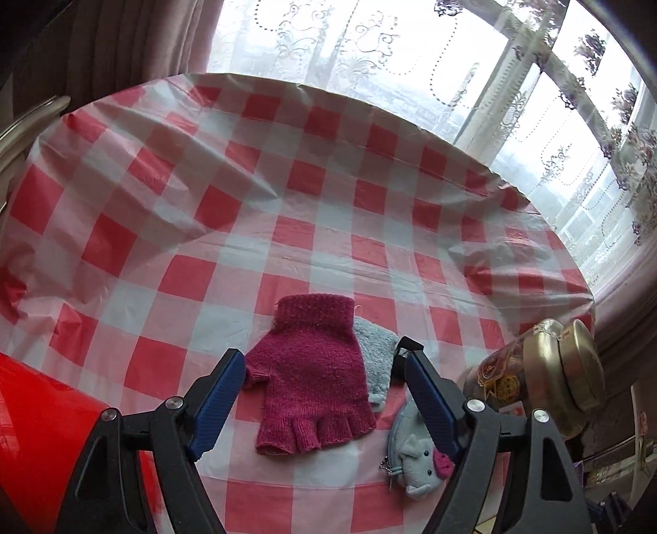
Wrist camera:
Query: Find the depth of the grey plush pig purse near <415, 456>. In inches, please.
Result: approx. 7.2in
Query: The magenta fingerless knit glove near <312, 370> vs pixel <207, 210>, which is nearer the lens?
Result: the magenta fingerless knit glove near <312, 370>
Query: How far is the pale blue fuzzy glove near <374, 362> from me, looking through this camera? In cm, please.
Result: approx. 23.3cm
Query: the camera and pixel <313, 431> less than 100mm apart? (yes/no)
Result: no
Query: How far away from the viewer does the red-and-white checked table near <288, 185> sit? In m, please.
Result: approx. 0.377m
